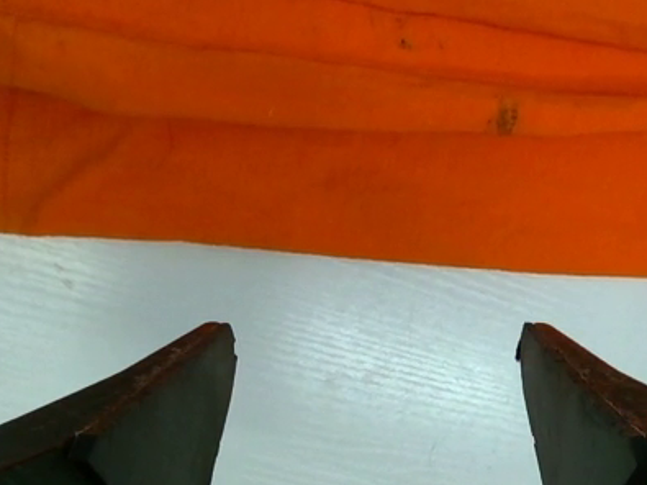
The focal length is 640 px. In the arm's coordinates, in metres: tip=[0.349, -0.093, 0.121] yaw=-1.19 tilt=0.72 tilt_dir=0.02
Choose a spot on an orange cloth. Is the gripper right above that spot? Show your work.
Orange cloth: pixel (595, 67)
Spot straight below the gripper: (304, 250)
Error right in the picture ≈ 0.122 m
Error up in the picture ≈ 0.068 m
Picture right, in the arm's axes = (cos(yaw), sin(yaw)) = (cos(-1.19), sin(-1.19)) = (0.372, -0.928)
Picture up, in the arm's axes = (-sin(yaw), cos(yaw)) = (0.928, 0.372)
Move = error right · picture right + error up · picture up = 0.122 · (0.372, -0.928) + 0.068 · (0.928, 0.372) = (0.108, -0.088) m
Goal = tip + move = (0.349, -0.093) + (0.108, -0.088) = (0.457, -0.181) m
Distance to move = √(0.108² + (-0.088)²) = 0.139 m
Lined up (within 0.02 m)? 0.139 ≥ 0.02, so no
